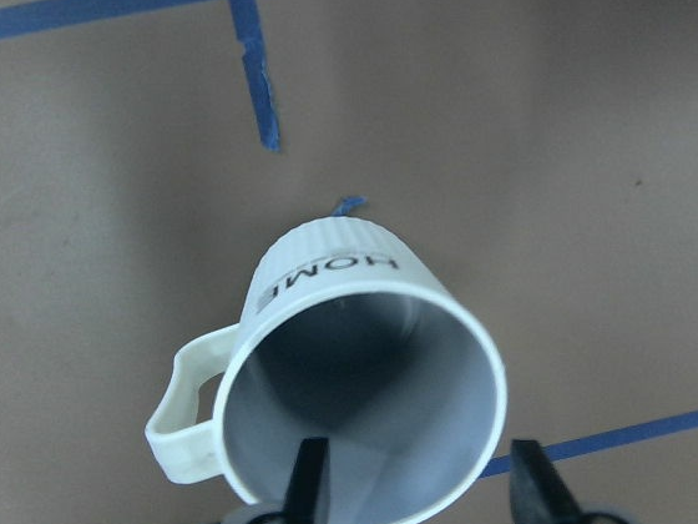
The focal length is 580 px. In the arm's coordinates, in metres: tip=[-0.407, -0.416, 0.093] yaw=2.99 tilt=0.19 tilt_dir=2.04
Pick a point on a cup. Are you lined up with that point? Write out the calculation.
Cup: at (352, 349)
Spot straight below the gripper: (377, 337)
Error right in the image ≈ -0.011 m
Error up in the image ≈ -0.006 m
Image right, in the arm's axes = (cos(yaw), sin(yaw)) = (cos(2.99), sin(2.99)) = (-0.989, 0.151)
Image up, in the arm's axes = (-sin(yaw), cos(yaw)) = (-0.151, -0.989)
Move = error right × image right + error up × image up = -0.011 × (-0.989, 0.151) + (-0.006) × (-0.151, -0.989) = (0.012, 0.004) m
New position = tip + move = (-0.407, -0.416) + (0.012, 0.004) = (-0.395, -0.412) m
Length of the move = √(0.012² + 0.004²) = 0.013 m
Lined up (within 0.02 m)? 0.013 < 0.02, so yes
